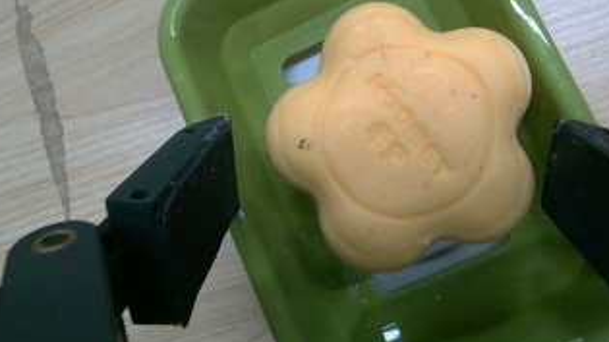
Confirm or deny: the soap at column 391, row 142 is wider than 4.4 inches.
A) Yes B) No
B
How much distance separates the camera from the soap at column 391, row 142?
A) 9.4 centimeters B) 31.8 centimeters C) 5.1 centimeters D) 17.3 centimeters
A
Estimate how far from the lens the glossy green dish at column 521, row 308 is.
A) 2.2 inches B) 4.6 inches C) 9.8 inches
B
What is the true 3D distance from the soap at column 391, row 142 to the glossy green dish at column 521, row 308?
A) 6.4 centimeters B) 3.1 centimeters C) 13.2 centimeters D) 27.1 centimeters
A
